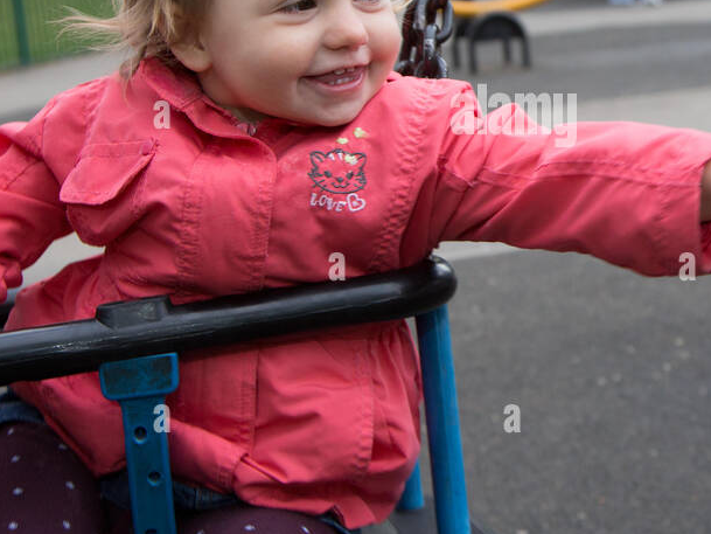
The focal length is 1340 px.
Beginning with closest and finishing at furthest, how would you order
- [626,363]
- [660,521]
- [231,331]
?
[231,331] → [660,521] → [626,363]

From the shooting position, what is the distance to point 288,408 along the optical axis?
180cm

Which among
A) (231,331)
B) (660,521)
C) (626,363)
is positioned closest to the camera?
(231,331)

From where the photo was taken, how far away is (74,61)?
41.8 ft

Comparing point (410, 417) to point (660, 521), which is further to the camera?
point (660, 521)

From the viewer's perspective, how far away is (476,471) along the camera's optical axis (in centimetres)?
332

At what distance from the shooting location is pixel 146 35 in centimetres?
197

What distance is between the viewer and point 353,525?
1.87m

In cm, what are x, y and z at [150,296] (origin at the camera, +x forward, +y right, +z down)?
(179, -27, 4)

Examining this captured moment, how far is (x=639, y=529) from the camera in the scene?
9.69ft

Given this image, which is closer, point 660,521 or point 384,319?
point 384,319

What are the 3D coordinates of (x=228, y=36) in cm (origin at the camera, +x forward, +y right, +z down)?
(184, -17, -31)

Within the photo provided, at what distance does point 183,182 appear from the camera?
1.84 m

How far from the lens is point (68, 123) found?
6.54 ft

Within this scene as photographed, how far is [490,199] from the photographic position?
1.80 m

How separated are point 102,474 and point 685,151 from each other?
0.92 metres

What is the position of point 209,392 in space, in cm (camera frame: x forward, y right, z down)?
(183, -19, 16)

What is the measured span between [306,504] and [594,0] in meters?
13.8

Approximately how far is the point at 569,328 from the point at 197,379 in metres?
2.55

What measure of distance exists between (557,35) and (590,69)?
2396 millimetres

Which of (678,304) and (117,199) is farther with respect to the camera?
(678,304)

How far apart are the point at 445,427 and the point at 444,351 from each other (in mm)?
102

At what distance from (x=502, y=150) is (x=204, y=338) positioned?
0.48m
